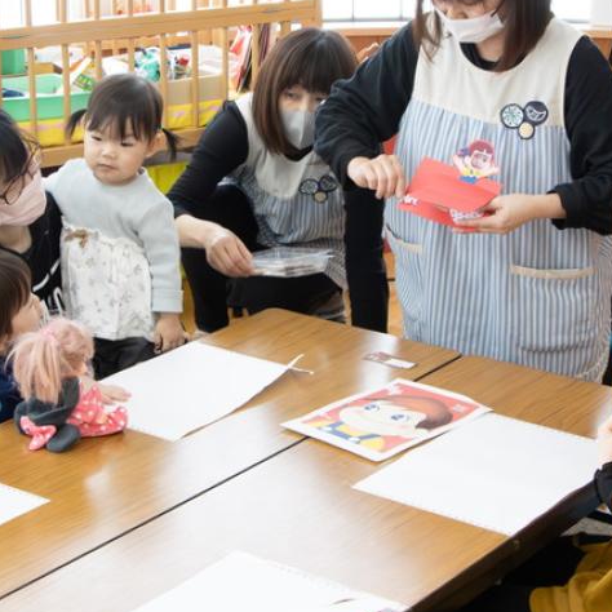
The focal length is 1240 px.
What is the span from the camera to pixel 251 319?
243 centimetres

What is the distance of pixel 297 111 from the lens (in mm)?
2947

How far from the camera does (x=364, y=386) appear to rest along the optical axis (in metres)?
2.07

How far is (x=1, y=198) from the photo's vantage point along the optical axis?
7.52 ft

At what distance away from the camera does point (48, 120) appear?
12.1 feet

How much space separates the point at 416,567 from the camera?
4.96 feet

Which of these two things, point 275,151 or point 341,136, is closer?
point 341,136

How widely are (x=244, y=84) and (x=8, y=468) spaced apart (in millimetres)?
2613

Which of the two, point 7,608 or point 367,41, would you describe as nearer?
point 7,608

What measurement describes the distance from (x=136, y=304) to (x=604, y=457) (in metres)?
1.21

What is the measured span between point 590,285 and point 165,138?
4.48ft

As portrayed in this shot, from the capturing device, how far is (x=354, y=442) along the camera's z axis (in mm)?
1848

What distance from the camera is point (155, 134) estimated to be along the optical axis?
2583 millimetres

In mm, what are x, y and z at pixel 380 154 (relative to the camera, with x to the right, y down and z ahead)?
(153, -312, 2553)

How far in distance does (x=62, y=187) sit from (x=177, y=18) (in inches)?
55.1

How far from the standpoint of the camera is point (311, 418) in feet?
6.35

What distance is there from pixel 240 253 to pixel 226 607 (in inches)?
56.4

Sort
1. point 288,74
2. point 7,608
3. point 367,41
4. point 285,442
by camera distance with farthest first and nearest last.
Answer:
point 367,41 > point 288,74 > point 285,442 > point 7,608

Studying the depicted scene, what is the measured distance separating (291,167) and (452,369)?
3.46 ft

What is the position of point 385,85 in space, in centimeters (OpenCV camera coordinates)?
(16, -45, 256)

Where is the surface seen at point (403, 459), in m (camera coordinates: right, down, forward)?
(0.14, 0.22, 1.81)

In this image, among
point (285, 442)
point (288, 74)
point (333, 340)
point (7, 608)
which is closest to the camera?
point (7, 608)

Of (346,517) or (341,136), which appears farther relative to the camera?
(341,136)
